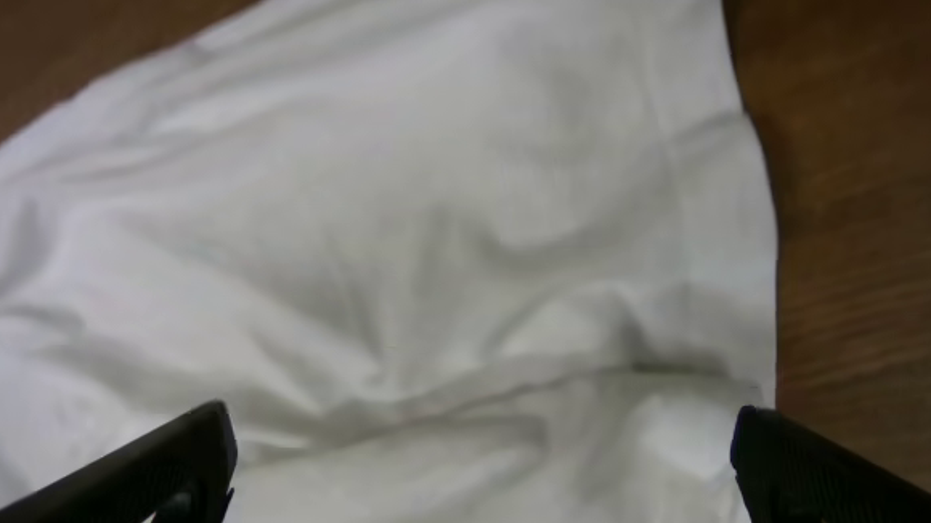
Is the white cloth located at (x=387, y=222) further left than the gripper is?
yep
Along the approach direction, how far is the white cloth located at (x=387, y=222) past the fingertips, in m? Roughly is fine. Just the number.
0.11
